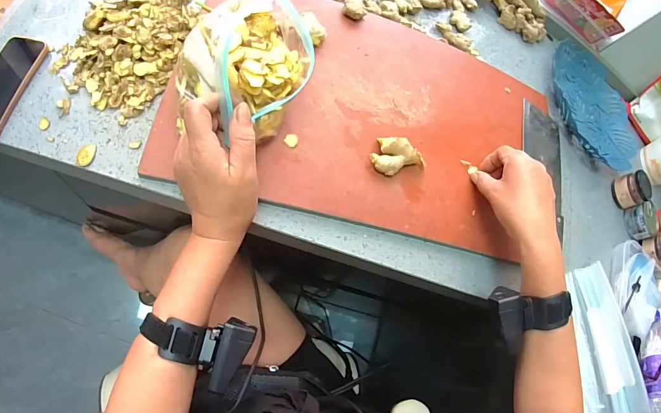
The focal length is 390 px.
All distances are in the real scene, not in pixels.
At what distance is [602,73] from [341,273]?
2.785ft

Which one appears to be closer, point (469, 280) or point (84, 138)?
point (84, 138)

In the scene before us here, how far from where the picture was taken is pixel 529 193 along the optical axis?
1.184 feet

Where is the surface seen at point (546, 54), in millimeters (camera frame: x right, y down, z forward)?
(419, -309, 632)

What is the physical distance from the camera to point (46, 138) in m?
0.328

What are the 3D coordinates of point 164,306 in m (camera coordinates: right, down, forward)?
(-0.141, 0.083, 0.300)

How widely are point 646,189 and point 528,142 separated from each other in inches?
11.19

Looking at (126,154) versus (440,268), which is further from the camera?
(440,268)

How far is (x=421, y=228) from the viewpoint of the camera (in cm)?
41.6

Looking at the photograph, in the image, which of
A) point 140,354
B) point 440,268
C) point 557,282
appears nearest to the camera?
point 140,354

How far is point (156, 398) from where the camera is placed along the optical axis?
26.7 cm

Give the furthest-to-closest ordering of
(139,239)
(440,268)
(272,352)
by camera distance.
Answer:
(139,239) > (272,352) > (440,268)

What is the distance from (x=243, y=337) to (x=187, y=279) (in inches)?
2.82

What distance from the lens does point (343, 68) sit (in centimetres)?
44.5

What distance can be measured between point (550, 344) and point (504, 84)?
0.391 metres

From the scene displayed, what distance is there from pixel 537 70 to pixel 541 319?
18.50 inches

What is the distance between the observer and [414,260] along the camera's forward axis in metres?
0.416

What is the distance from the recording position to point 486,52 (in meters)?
0.565

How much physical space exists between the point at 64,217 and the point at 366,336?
1011 mm

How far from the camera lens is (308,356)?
1.833 ft

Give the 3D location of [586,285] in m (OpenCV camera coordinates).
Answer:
(0.385, 0.106, 0.479)

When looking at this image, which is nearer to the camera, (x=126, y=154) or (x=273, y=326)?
(x=126, y=154)

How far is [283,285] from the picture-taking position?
43.40 inches
